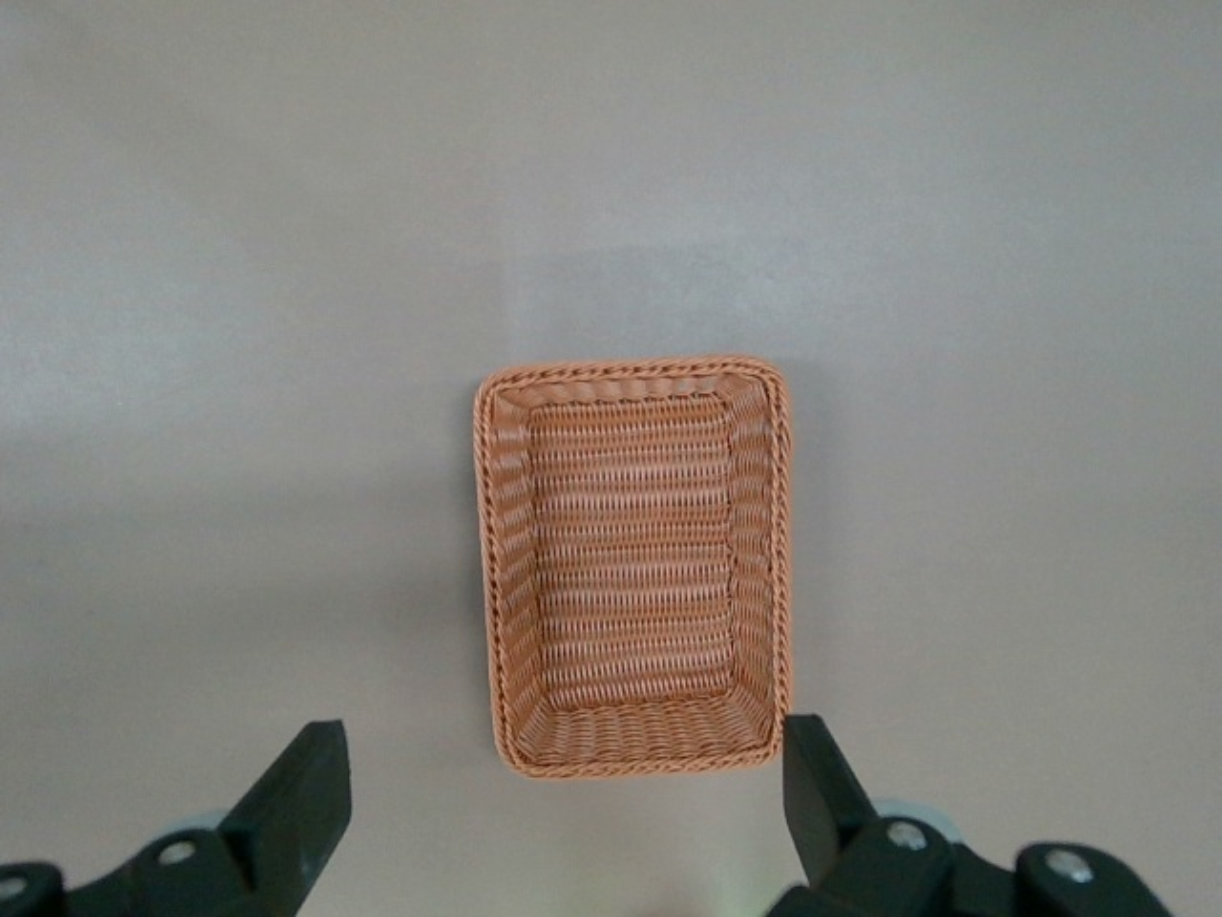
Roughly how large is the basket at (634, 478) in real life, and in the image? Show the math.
Physical size ~ 33.6 cm
Edge pixels: (629, 364), (646, 773)
Size in pixels = sqrt((646 - 629)**2 + (773 - 364)**2) = 409 px
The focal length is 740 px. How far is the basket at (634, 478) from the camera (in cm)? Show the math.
Depth = focal length * physical size / size in pixels = 740 * 33.6 / 409 = 60.8 cm
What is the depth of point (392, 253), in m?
0.61
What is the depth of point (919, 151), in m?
0.60
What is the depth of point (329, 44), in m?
0.59
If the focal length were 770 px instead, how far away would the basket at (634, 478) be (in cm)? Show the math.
Depth = focal length * physical size / size in pixels = 770 * 33.6 / 409 = 63.3 cm
